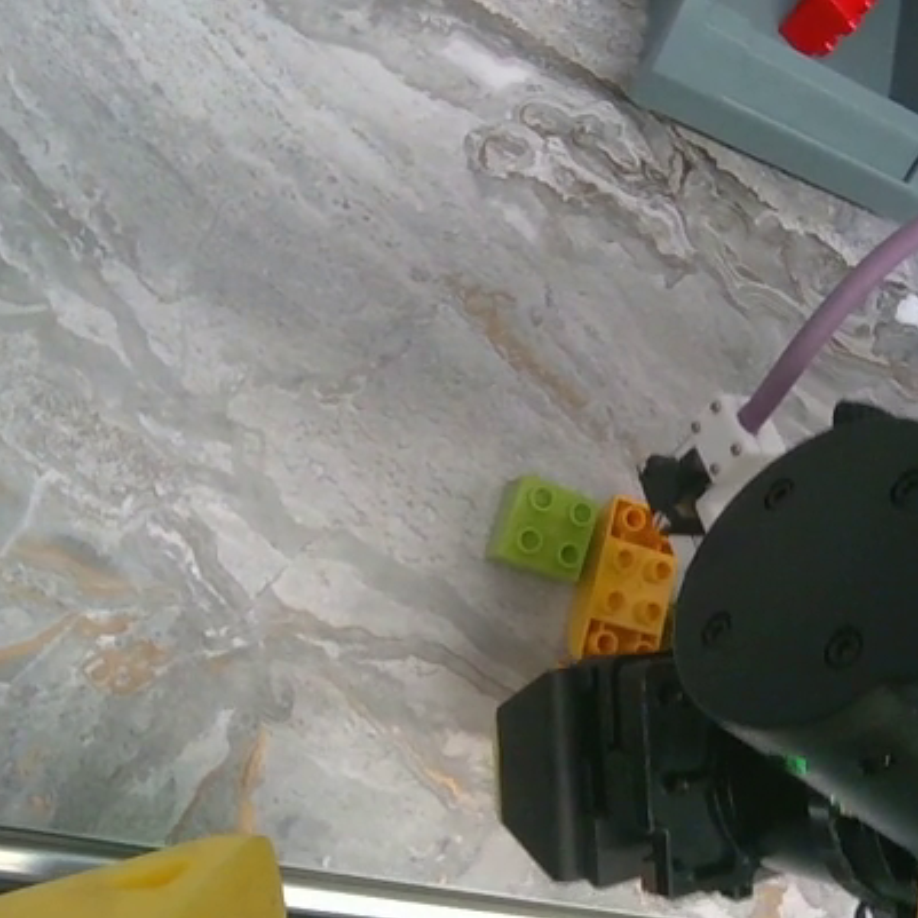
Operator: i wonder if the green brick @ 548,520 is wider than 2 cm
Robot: yes
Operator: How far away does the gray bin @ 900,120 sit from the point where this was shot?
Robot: 35.9 cm
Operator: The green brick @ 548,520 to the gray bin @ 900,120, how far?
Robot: 21.7 cm
